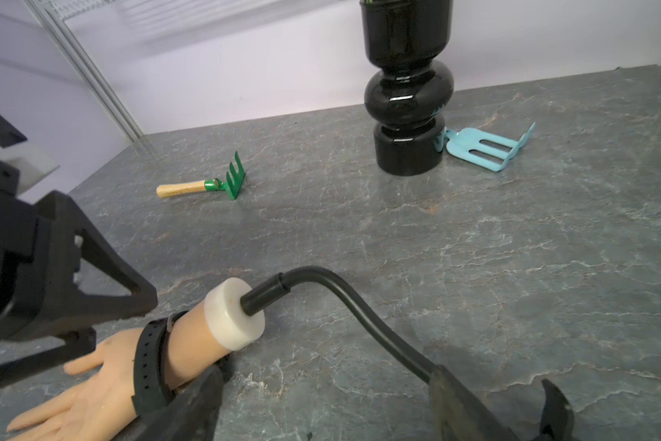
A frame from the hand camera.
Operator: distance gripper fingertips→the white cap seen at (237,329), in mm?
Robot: Approximately 110 millimetres
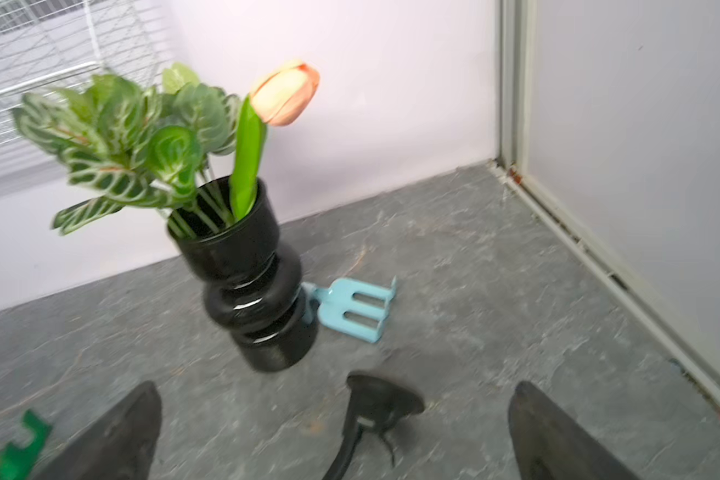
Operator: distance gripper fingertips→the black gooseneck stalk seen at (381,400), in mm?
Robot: Approximately 230 millimetres
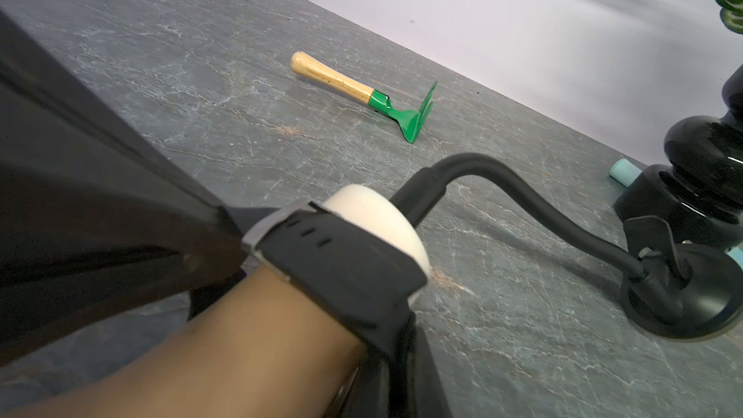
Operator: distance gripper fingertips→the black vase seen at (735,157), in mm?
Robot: Approximately 328 millimetres
